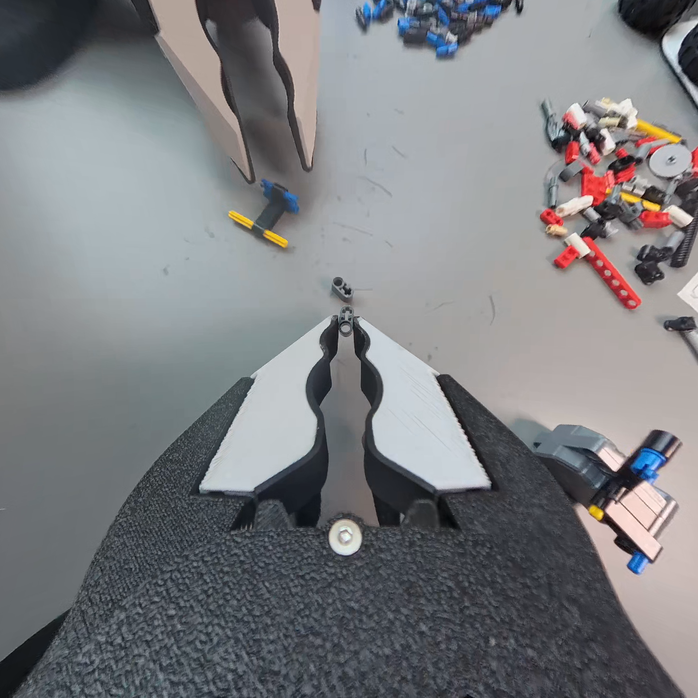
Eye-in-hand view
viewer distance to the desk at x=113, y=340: 6.3 inches.
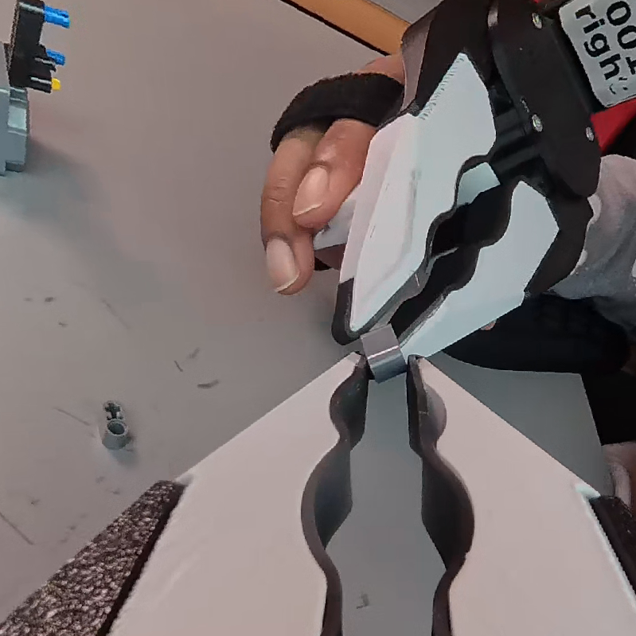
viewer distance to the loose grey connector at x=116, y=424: 8.6 inches.
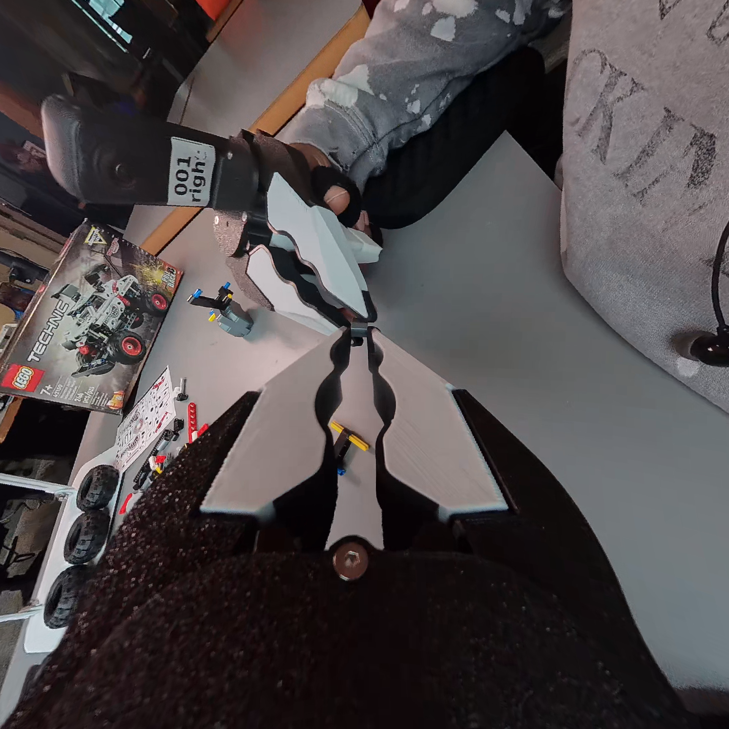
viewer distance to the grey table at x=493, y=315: 7.9 inches.
